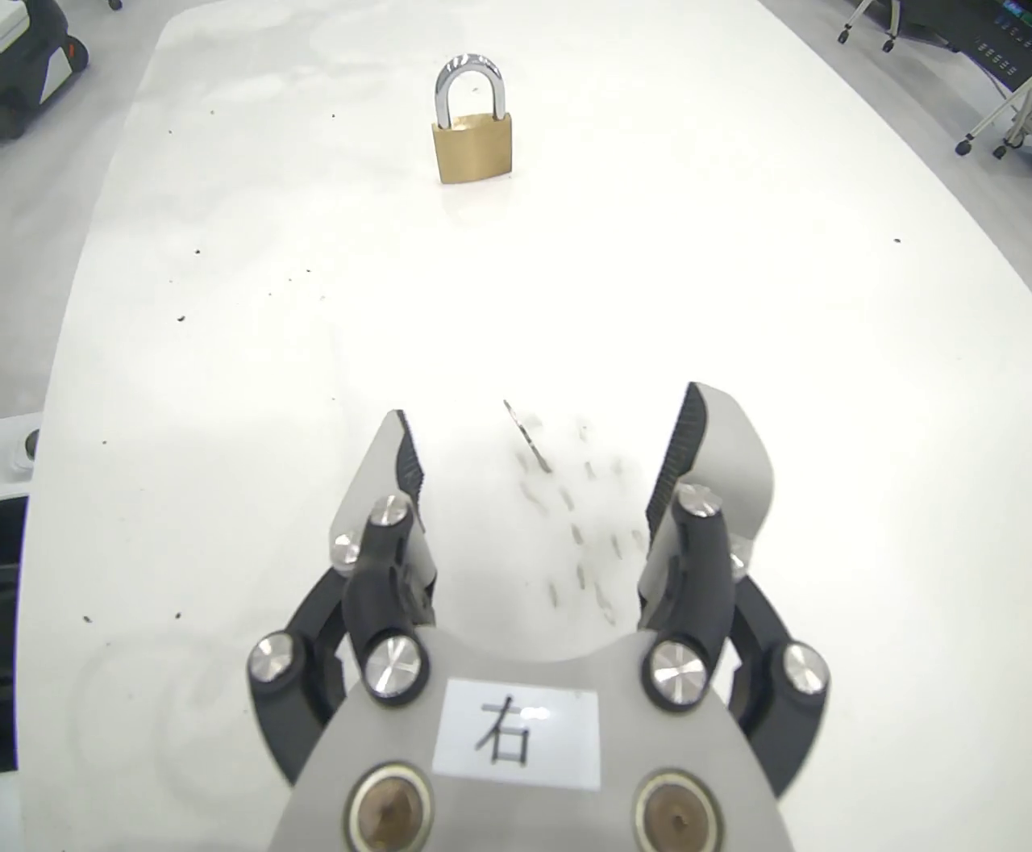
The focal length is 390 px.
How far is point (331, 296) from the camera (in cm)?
19.1
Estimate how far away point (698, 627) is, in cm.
6.3
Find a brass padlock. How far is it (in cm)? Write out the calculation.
Pixel: (474, 146)
Edge pixels: (436, 121), (506, 112)
Size in the image = sqrt((506 - 436)**2 + (121 - 112)**2) = 71 px
Actual size ~ 3.9 cm
Distance = focal length * actual size / size in the image = 390 * 3.9 / 71 = 21.4 cm
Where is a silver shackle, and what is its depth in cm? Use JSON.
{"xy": [463, 63], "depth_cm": 19.0}
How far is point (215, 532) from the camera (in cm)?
14.4
